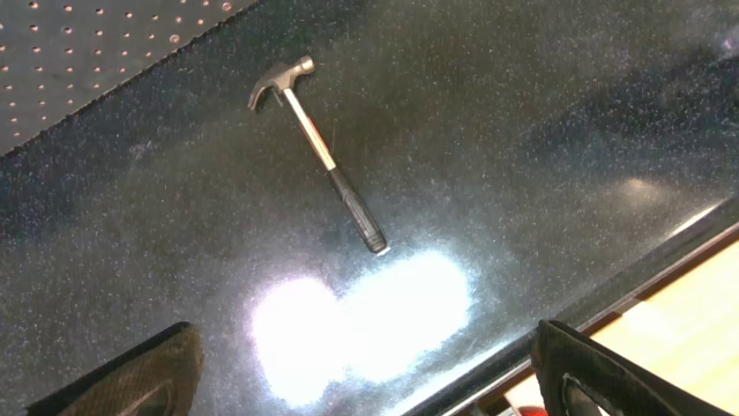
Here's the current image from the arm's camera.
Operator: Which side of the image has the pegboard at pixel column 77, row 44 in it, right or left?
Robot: Left
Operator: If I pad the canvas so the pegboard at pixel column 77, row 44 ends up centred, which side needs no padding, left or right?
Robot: Right
